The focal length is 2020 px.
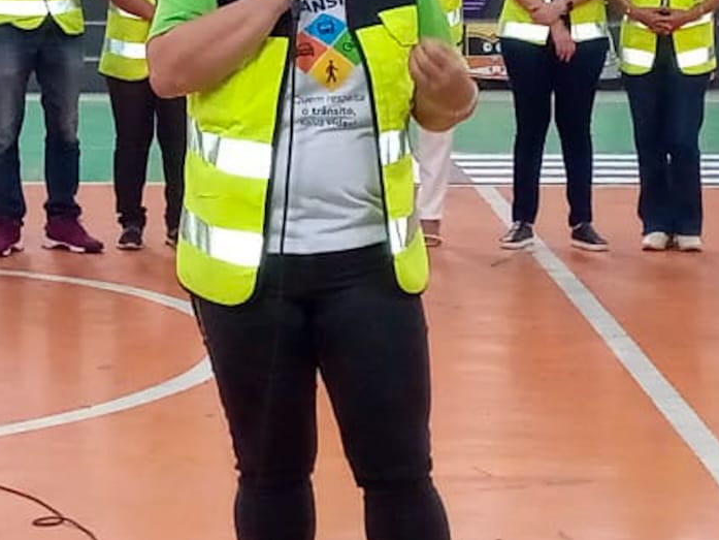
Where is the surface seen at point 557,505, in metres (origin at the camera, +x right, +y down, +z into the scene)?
(0.52, 0.62, 5.40)

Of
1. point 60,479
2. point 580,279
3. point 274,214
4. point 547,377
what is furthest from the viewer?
point 580,279

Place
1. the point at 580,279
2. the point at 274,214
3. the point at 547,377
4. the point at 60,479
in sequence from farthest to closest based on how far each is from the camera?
the point at 580,279 > the point at 547,377 > the point at 60,479 > the point at 274,214

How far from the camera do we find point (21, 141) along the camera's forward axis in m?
12.8

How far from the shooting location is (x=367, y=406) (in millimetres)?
3719

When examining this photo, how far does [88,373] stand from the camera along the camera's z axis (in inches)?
269

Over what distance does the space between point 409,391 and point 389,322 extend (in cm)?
13

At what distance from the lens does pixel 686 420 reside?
631cm

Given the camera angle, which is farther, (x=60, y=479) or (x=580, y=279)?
(x=580, y=279)

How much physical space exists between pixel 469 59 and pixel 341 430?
12.1 metres

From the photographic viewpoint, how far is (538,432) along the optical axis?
20.2ft

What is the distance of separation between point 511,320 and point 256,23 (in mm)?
4355

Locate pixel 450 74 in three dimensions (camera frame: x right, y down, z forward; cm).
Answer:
(16, -35, 361)

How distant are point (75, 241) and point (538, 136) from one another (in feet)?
7.15

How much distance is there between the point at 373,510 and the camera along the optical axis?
12.6 ft

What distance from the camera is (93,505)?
209 inches

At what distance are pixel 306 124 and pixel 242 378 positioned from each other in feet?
1.62

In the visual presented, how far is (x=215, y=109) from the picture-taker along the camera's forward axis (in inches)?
146

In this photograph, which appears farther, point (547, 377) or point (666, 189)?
point (666, 189)

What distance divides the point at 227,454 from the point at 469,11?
37.1 ft

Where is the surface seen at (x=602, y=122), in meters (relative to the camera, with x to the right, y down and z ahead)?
(1.73, -1.05, 14.45)

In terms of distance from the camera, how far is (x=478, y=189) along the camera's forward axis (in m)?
11.4

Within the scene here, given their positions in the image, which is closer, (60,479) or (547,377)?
(60,479)
